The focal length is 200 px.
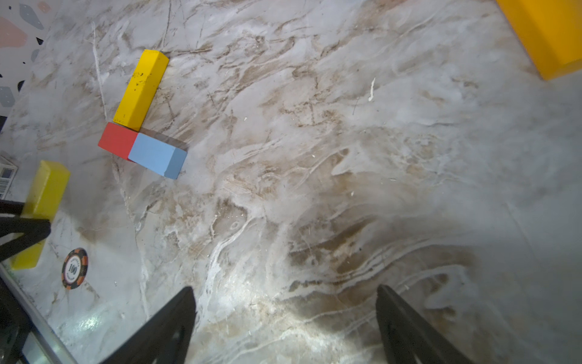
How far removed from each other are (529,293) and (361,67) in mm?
164

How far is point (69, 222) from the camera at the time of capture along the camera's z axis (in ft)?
0.817

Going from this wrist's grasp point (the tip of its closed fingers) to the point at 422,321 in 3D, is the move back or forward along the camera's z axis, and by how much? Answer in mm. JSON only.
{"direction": "back", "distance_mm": 24}

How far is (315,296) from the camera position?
0.141m

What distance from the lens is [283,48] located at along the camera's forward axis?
0.633 feet

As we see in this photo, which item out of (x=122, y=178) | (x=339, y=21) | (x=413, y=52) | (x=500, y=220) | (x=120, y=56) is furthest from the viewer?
(x=120, y=56)

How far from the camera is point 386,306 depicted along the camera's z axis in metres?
0.086

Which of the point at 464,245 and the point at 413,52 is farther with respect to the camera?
the point at 413,52

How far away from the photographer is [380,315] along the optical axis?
9.1 centimetres

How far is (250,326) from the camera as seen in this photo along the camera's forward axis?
0.498 ft

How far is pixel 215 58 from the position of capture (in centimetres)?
22.1

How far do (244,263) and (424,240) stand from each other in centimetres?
12.7

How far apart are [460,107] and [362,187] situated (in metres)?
0.079

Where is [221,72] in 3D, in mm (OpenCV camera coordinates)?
(-69, -105, 214)

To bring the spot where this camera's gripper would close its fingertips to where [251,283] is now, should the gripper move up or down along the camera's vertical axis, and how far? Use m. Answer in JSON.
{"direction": "down", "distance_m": 0.023}

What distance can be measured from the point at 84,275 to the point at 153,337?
0.238 metres

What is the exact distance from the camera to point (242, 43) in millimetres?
212

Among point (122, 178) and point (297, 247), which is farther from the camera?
point (122, 178)

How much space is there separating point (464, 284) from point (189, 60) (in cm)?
30.6

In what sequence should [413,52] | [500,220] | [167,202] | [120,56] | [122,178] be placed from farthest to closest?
[120,56] → [122,178] → [167,202] → [413,52] → [500,220]

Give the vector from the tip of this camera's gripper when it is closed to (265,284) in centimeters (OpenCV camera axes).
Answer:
(-1.7, 2.2, 5.9)

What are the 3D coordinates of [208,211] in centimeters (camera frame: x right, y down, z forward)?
(-7.1, 2.6, 18.4)

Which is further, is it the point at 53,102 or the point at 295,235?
the point at 53,102

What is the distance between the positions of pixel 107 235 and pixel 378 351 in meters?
0.272

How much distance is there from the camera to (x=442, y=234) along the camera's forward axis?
0.407 ft

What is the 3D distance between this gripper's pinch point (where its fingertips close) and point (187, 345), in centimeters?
4.7

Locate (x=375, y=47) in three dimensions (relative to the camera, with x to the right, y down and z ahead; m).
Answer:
(0.070, -0.098, 0.162)
